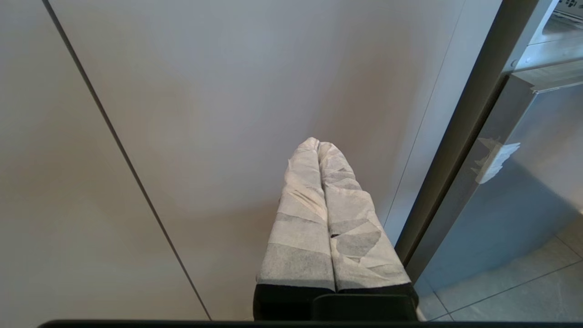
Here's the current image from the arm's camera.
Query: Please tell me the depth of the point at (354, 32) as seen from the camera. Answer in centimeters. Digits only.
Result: 35.9
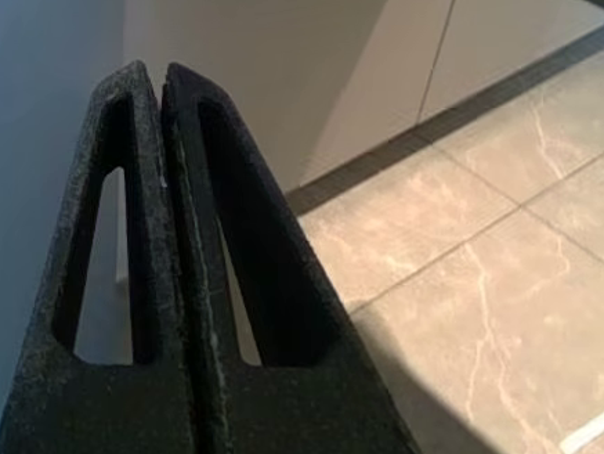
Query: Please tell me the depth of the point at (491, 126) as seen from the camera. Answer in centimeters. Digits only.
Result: 160.2
